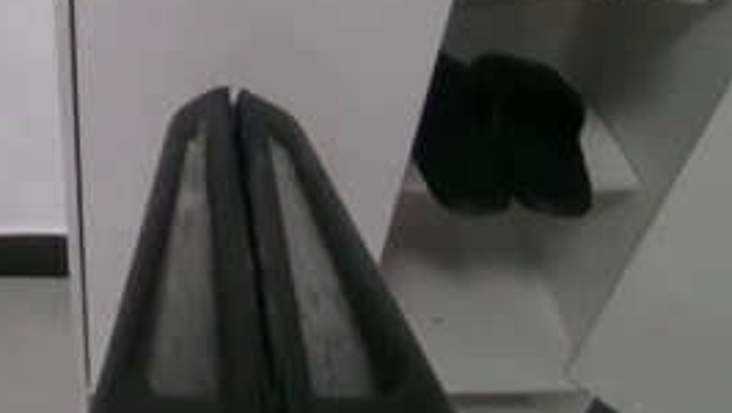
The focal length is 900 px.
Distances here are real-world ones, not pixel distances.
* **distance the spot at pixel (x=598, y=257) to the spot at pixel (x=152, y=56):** 19.6 inches
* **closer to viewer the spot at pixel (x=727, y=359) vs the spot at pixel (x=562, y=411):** the spot at pixel (x=727, y=359)
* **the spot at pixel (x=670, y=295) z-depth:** 31.6 inches
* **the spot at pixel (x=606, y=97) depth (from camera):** 34.3 inches
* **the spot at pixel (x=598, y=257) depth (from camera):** 34.9 inches
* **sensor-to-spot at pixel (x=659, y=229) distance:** 30.3 inches
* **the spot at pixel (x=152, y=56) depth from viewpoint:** 21.2 inches
